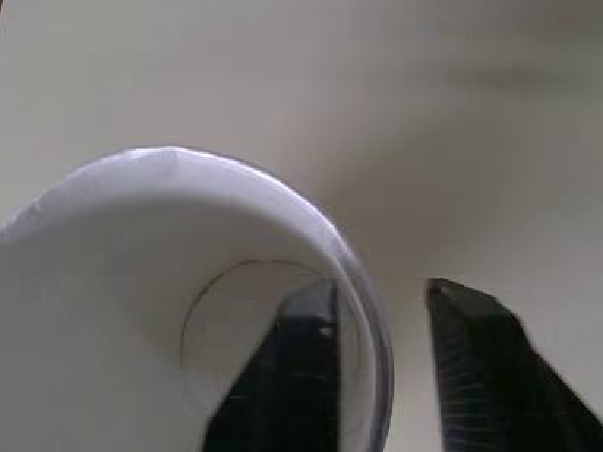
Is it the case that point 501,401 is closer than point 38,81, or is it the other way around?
point 501,401

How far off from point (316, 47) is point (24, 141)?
3.92 inches

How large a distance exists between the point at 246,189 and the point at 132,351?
0.222 ft

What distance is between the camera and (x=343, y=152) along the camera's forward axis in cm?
17.3

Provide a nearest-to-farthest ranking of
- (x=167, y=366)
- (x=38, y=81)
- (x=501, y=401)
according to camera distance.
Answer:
(x=501, y=401), (x=167, y=366), (x=38, y=81)

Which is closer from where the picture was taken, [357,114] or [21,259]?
[21,259]

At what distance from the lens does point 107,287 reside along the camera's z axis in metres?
0.12

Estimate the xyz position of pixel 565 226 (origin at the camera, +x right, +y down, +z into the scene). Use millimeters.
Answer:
(74, 0, 159)

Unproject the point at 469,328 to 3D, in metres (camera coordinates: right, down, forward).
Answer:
(0.023, 0.014, 0.077)

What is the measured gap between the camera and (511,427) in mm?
63

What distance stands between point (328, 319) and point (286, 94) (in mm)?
114

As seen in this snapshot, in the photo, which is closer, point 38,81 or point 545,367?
point 545,367

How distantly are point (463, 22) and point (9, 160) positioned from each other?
0.491 ft

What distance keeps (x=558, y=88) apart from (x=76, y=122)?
0.486 feet

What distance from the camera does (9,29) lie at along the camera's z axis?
0.648 ft

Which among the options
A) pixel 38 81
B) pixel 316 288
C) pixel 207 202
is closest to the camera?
pixel 316 288

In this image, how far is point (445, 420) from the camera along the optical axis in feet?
0.30

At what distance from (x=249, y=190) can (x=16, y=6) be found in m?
0.15

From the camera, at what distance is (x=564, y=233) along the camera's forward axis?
0.16m

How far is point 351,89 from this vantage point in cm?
17.5

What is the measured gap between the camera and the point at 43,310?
0.352 ft

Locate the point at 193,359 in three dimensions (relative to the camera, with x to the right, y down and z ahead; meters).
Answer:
(-0.033, 0.041, 0.175)

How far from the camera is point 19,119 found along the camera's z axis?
7.60 inches
